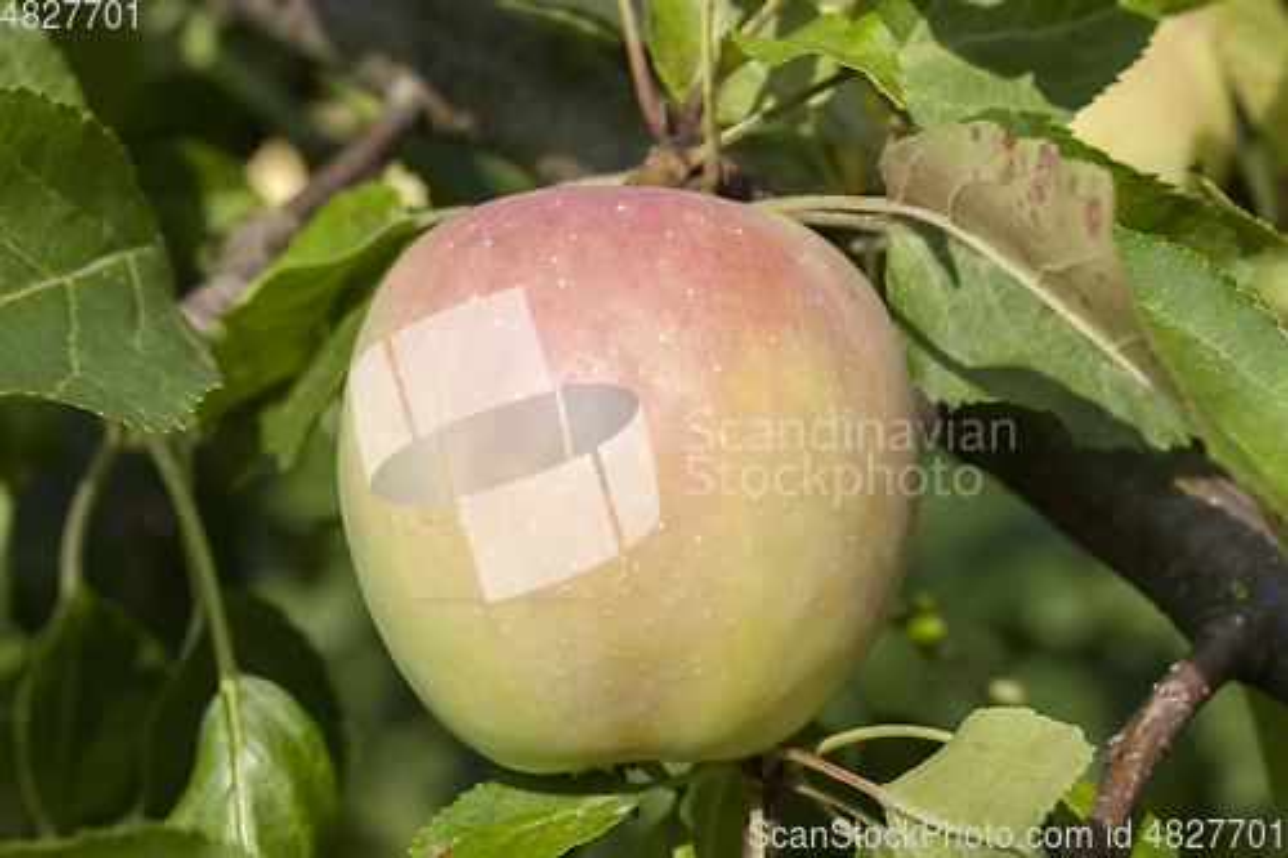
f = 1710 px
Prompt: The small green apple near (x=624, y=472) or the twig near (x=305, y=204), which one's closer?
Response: small green apple

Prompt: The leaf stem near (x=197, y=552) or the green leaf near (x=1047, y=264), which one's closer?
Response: green leaf

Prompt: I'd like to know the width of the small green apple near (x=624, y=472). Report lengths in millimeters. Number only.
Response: 65

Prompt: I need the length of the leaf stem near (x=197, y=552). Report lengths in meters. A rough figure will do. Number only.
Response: 0.04

